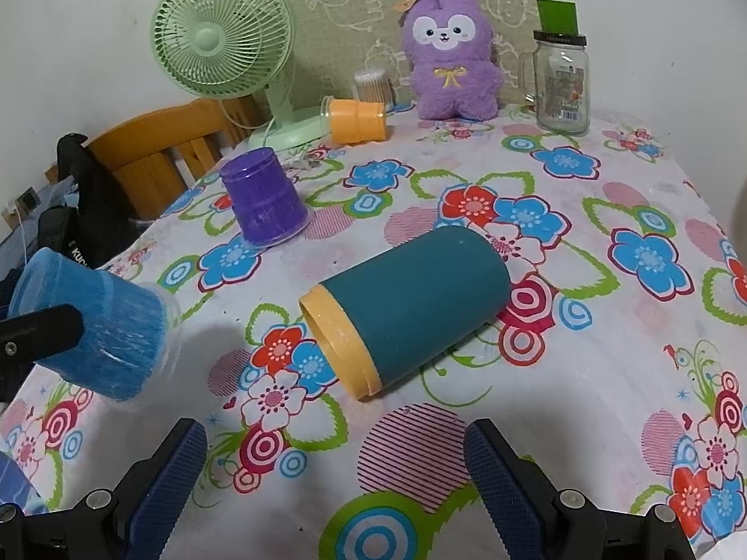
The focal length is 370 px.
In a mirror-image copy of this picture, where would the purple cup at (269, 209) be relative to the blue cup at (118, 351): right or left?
left
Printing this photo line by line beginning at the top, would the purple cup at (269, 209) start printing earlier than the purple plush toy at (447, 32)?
no
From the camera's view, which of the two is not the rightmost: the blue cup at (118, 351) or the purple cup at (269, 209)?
the blue cup
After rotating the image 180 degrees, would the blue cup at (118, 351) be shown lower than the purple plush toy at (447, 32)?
no
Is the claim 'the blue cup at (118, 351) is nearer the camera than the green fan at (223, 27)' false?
no
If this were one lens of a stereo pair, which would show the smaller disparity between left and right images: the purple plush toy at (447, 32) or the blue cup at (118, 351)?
the purple plush toy
